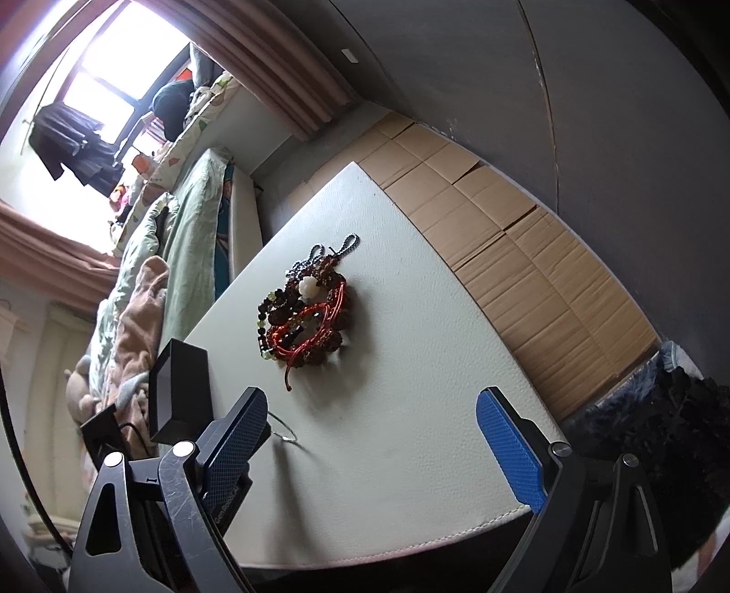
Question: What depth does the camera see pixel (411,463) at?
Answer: It's roughly 0.156 m from the lens.

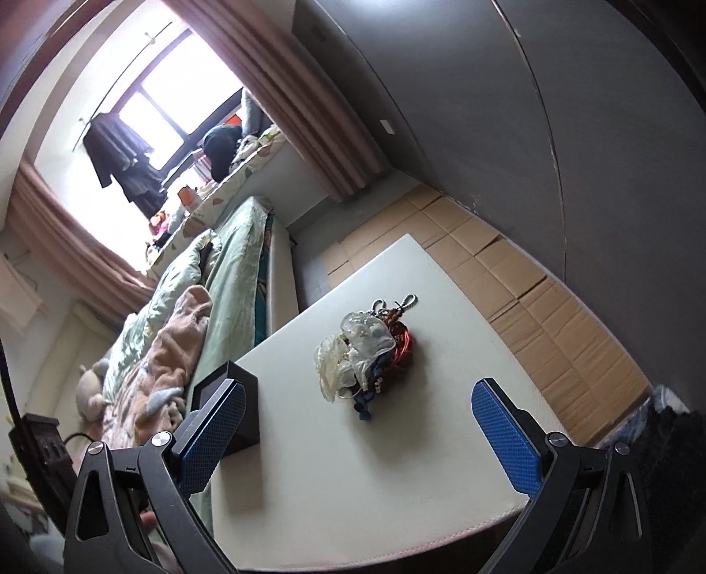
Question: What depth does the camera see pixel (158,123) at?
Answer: It's roughly 1.646 m from the lens.

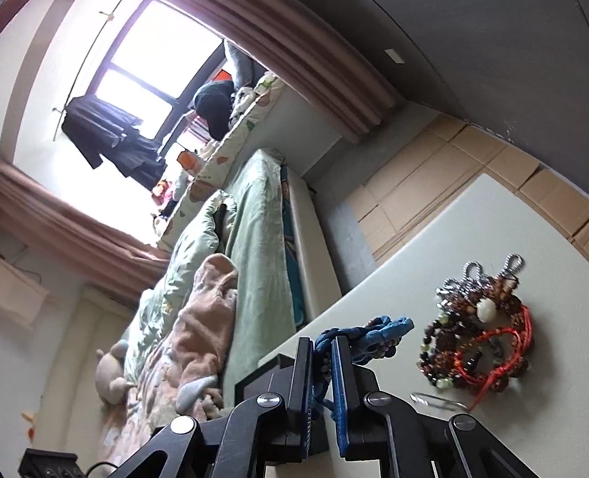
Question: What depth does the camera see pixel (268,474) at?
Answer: It's roughly 0.268 m from the lens.

